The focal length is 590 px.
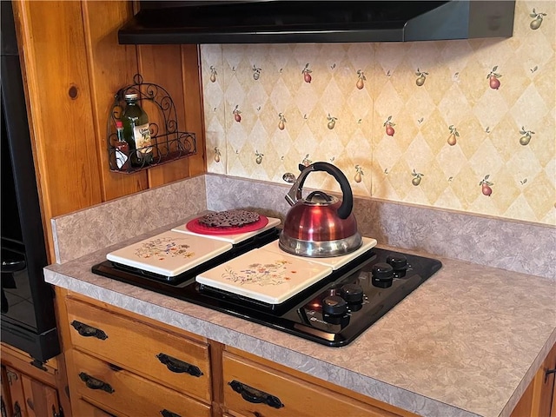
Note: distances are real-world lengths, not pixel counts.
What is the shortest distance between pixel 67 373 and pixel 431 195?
115 cm

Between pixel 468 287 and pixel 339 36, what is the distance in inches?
25.8

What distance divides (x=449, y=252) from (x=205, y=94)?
94 cm

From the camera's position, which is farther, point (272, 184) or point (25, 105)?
point (272, 184)

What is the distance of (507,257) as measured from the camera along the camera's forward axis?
147 centimetres

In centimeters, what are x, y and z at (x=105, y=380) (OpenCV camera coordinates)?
(-46, 46, 158)

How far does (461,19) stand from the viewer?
1119mm

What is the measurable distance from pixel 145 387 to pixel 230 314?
37 cm

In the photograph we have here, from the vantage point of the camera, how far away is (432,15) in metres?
1.13

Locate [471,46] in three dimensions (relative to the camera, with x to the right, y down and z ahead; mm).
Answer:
(468, -392, 1423)

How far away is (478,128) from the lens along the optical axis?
1.46 meters

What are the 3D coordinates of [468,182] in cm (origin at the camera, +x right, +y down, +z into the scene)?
(49, -7, 151)

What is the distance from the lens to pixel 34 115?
1.48 m

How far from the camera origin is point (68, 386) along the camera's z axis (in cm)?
173

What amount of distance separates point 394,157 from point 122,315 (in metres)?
0.83

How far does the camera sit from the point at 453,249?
155 centimetres

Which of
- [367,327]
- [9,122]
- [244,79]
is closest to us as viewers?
[367,327]

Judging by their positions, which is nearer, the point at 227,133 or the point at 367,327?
the point at 367,327

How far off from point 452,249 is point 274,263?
478 millimetres

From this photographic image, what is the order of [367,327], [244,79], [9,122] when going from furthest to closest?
[244,79]
[9,122]
[367,327]

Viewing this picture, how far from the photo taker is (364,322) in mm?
1213

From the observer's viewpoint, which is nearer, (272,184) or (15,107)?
(15,107)

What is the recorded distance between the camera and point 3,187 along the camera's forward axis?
1535 millimetres
